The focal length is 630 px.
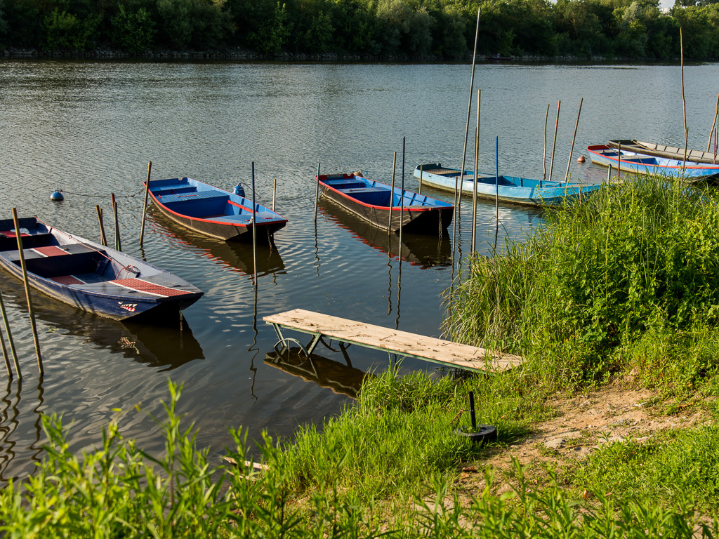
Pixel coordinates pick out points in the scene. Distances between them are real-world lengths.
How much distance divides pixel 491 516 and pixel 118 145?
3049cm

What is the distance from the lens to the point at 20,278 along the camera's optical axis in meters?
14.2

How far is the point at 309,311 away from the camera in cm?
1130

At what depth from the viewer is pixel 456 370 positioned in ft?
32.7

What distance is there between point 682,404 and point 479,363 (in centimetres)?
278

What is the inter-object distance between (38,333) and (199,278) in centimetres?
411

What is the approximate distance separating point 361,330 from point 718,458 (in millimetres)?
5969

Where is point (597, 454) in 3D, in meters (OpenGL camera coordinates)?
(2.16, -1.68, -5.74)

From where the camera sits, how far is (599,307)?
27.0 feet

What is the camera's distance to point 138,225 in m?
19.5

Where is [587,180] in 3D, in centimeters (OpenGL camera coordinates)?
(1007, 396, -2797)

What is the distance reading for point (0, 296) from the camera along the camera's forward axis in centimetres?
892

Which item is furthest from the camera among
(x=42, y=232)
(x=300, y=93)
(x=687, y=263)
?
(x=300, y=93)

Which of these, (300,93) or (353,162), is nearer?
(353,162)

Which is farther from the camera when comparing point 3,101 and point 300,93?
point 300,93

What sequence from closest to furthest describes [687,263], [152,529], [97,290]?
[152,529]
[687,263]
[97,290]

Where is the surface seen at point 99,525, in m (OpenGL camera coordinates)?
(-1.19, -1.17, -2.90)

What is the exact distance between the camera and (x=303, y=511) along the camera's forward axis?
526cm

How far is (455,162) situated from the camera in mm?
31097

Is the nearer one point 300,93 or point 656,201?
point 656,201

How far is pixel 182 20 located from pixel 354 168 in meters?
53.7

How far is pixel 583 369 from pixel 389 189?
574 inches

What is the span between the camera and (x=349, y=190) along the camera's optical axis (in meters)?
21.7
